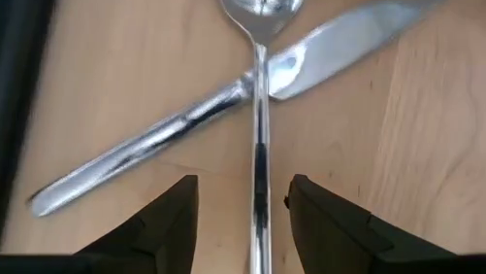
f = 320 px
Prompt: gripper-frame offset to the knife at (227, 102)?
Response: Left 0.3 in; up 0.8 in; forward 1.6 in

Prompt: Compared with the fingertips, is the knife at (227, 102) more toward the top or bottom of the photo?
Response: Top

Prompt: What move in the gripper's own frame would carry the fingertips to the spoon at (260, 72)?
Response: Right 0.3 in; up 1.3 in; forward 1.7 in

